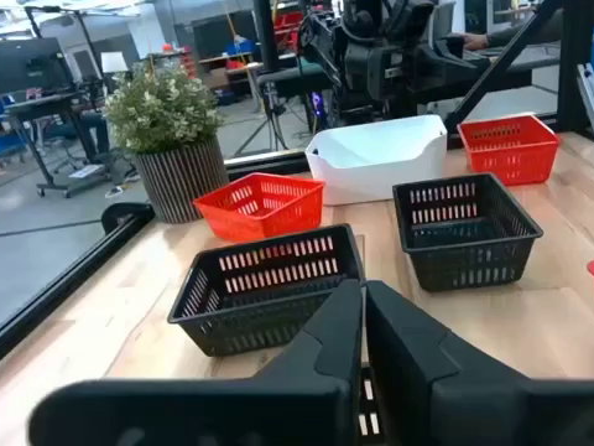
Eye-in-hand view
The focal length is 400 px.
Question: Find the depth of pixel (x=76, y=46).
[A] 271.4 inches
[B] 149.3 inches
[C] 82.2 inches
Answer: B

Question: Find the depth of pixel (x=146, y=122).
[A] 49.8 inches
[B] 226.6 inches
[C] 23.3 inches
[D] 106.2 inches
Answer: C

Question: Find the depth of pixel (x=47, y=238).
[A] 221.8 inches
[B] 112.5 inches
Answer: B

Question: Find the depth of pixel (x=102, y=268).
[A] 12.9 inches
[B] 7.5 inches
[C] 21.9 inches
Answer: C

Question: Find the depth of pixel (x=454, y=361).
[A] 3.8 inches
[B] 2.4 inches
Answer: B

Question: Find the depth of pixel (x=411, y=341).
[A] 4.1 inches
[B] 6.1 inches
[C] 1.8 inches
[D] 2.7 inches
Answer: D

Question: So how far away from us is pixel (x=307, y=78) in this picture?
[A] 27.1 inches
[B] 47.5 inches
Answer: B

